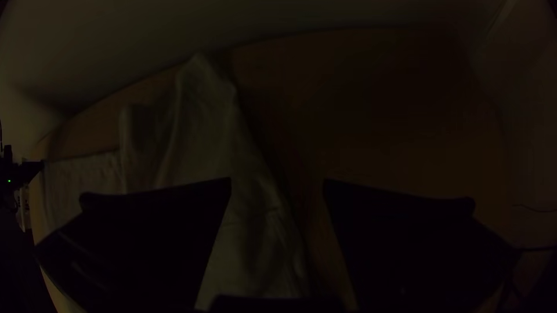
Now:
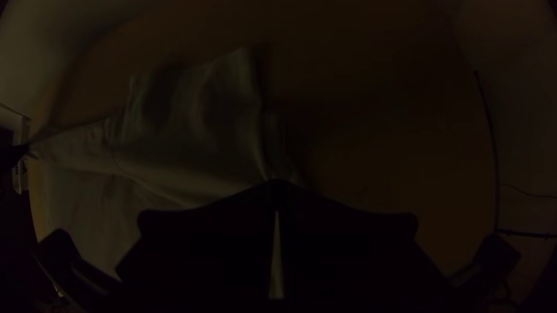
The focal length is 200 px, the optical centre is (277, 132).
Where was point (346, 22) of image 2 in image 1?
[382, 119]
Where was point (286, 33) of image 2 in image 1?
[309, 148]
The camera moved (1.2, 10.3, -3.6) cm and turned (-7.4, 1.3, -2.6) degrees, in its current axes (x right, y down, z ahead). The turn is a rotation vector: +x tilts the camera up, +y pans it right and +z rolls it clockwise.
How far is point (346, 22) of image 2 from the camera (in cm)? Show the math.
Match in image 1: (382, 119)
Lens distortion: too large to triangulate
Depth ≈ 20.3 cm
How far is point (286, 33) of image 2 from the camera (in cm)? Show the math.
Match in image 1: (309, 148)
Lens distortion: too large to triangulate
Depth ≈ 20.5 cm
